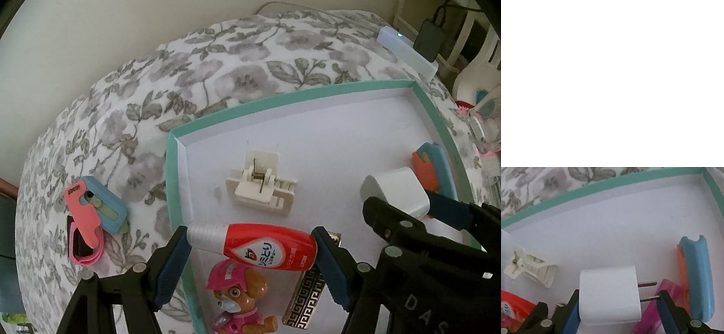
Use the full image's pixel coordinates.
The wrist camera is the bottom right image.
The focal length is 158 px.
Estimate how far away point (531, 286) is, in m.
0.172
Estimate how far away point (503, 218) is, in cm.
21.8
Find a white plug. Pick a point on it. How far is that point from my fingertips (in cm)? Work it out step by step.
Where the fingertips would meet: at (620, 294), depth ≈ 12.9 cm
White plug: at (609, 295), depth ≈ 10.4 cm
Ahead = object depth - fingertip depth = 10.4 - 12.9 = -2.5 cm
Right of the fingertips ≈ -0.8 cm
Down from the fingertips ≈ -0.7 cm
Total distance = √(ahead² + right² + down²) = √((-2.5)² + (-0.8)² + (-0.7)²) = 2.7 cm
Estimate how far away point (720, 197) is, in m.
0.134
